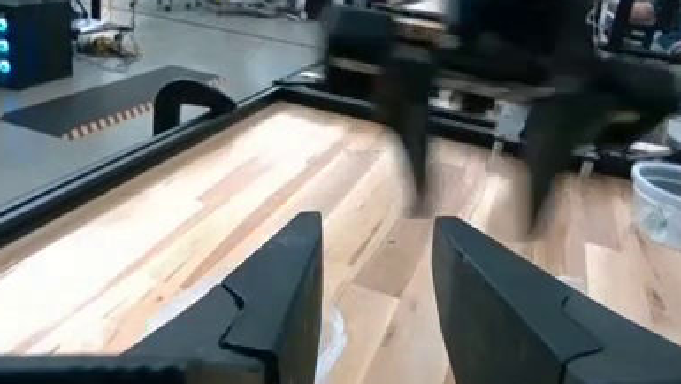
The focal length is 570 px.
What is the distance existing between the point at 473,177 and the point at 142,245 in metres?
0.368

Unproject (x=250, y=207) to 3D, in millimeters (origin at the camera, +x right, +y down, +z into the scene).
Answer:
(-83, 14, 526)

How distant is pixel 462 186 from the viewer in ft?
2.047

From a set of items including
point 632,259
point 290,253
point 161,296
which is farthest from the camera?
point 632,259

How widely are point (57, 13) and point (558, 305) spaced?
11.775 ft

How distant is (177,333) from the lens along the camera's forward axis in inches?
2.59

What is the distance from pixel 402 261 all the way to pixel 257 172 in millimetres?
201

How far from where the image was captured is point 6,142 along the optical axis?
2.412 metres

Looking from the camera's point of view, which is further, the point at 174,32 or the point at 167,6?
the point at 167,6

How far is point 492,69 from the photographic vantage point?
297 millimetres

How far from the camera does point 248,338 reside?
0.064m

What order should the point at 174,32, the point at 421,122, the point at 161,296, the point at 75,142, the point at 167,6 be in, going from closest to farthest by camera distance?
the point at 421,122
the point at 161,296
the point at 75,142
the point at 174,32
the point at 167,6

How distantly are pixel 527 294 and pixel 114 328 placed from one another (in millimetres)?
339

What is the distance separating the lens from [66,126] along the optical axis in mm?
2626

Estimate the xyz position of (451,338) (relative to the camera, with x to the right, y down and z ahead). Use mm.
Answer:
(18, 24, 95)

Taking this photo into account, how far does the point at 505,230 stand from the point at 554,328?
1.607 ft

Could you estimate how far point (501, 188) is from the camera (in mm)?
631

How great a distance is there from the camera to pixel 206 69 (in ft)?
10.798

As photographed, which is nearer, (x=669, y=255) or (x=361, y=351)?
(x=361, y=351)

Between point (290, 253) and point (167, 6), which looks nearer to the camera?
point (290, 253)

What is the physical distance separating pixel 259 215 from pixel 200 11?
4.748 metres

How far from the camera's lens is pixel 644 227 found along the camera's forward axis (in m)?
0.567

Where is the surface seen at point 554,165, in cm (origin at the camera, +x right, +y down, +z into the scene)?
(10.6, -1.4, 28.6)
